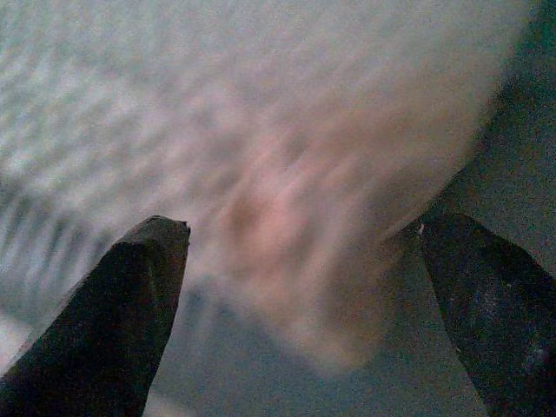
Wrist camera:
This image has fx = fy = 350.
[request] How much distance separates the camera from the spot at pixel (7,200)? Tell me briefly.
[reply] About 7.9 inches.
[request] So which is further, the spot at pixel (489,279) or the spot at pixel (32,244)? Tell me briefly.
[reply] The more distant is the spot at pixel (32,244).
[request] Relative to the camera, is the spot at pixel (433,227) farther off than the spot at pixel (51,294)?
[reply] No.
